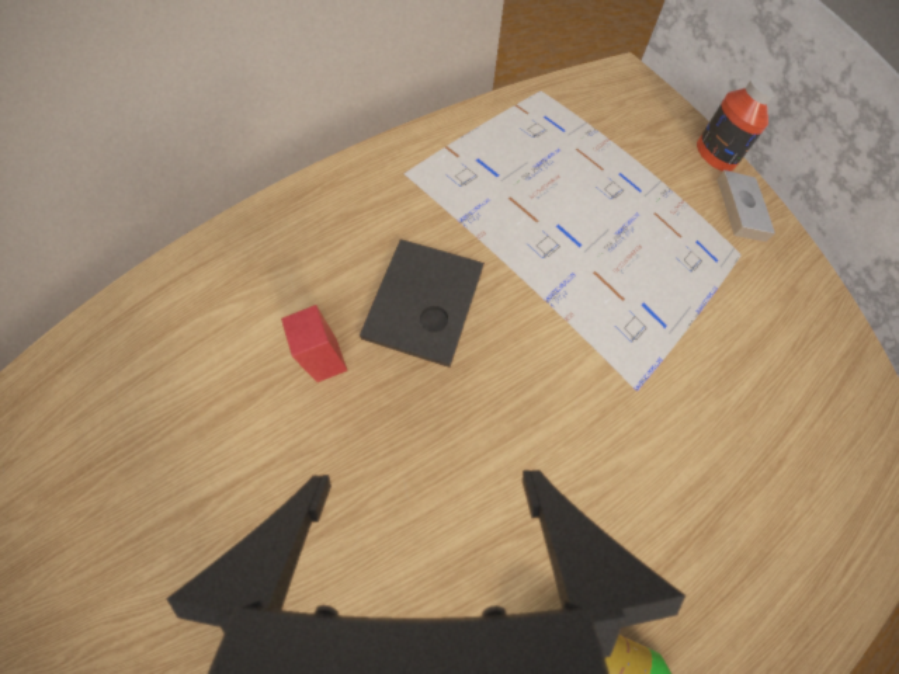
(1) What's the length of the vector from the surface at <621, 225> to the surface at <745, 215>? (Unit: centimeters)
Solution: 15.2
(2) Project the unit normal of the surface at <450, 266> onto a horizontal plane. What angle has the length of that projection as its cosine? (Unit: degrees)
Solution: 90
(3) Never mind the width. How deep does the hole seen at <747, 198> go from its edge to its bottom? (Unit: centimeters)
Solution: 1.3
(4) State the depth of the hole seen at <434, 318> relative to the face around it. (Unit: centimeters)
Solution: 0.8
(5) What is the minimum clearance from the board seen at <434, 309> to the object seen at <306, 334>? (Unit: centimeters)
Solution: 1.9
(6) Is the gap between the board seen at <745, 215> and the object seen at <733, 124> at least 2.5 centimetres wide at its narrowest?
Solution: No.
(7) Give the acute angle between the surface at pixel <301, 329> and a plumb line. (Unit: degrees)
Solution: 90
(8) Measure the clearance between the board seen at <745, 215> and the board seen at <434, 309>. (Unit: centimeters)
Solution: 28.5
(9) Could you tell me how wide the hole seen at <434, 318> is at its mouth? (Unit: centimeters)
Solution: 2.3
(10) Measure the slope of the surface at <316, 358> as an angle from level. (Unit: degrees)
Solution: 90
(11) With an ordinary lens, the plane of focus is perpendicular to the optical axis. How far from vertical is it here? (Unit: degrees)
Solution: 70
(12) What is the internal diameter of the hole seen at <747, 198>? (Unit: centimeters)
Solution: 2.4
